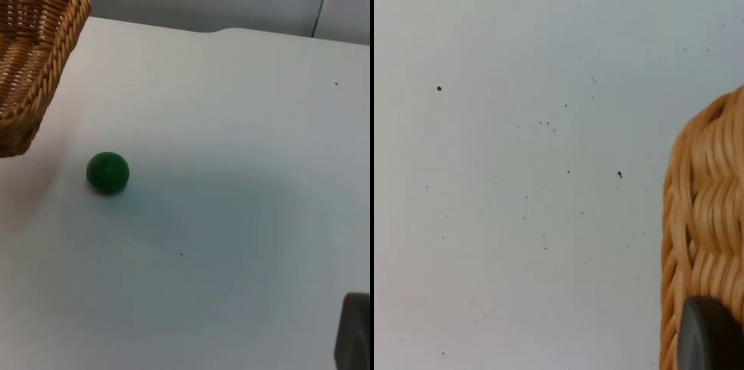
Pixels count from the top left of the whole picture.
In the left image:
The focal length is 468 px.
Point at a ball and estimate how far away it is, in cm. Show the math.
Pixel: (108, 172)
Opposite edges: (108, 152), (108, 195)
Span in pixels = 195 - 152 = 43 px
Real span ≈ 4.5 cm
Distance = focal length * real span / span in pixels = 468 * 4.5 / 43 = 49.0 cm
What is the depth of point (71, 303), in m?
0.419
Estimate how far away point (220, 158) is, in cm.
55.3
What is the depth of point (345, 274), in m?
0.457
